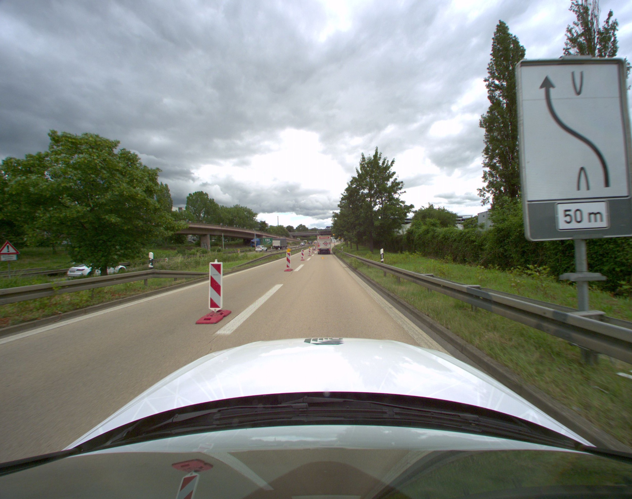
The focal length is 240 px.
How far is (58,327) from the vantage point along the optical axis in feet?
16.0

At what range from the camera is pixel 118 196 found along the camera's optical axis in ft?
37.6

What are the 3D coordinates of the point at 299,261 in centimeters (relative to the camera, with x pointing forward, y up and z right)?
(2585, -146, -233)

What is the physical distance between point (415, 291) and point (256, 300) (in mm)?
4747

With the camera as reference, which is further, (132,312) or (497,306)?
(132,312)

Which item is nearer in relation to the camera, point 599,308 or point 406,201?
point 599,308

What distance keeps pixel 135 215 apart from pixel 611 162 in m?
17.6

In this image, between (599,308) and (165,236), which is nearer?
(599,308)

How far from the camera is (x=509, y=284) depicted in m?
6.16

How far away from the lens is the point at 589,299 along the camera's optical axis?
5059 millimetres

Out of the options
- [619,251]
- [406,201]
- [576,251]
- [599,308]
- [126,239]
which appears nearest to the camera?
[599,308]

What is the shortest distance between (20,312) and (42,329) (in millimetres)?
1128

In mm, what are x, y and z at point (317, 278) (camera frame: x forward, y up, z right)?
(11991, -1529, -145)

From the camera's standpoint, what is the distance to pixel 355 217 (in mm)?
29975

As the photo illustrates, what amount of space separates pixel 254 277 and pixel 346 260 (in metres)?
12.5

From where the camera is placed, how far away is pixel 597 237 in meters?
7.32

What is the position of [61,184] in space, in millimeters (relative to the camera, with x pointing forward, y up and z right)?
(9730, 2577, -10663)

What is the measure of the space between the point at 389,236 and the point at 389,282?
28.5m

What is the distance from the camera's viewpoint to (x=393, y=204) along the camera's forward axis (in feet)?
98.2

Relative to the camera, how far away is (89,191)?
417 inches

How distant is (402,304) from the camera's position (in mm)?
6027

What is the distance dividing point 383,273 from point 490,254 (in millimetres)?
7026

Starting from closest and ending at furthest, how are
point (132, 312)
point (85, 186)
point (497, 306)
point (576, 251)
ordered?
1. point (497, 306)
2. point (132, 312)
3. point (576, 251)
4. point (85, 186)
